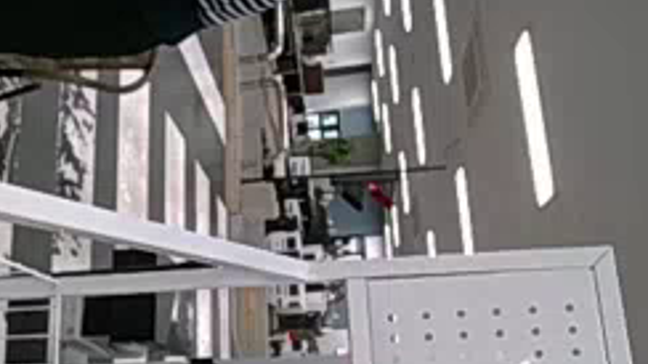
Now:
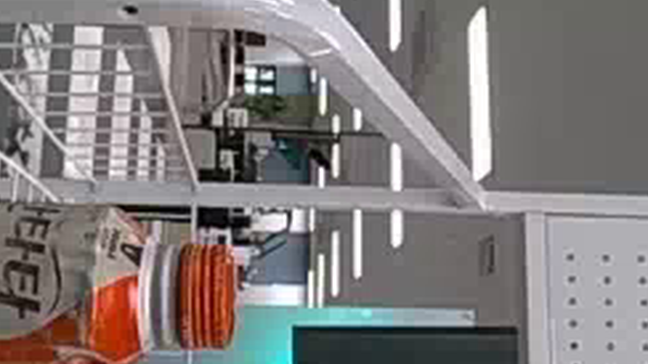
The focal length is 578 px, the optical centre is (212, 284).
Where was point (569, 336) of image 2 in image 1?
out of view
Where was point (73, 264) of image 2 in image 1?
out of view
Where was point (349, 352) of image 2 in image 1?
out of view
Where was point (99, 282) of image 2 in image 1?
out of view
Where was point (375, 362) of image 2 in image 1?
out of view
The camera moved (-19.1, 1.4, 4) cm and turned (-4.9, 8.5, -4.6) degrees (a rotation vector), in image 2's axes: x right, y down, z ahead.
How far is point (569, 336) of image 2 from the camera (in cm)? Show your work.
In image 1: out of view, so can't triangulate
Depth by eye ≈ 40.9 cm
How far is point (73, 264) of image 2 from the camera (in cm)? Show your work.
In image 1: out of view, so can't triangulate
Depth by eye ≈ 18.4 cm
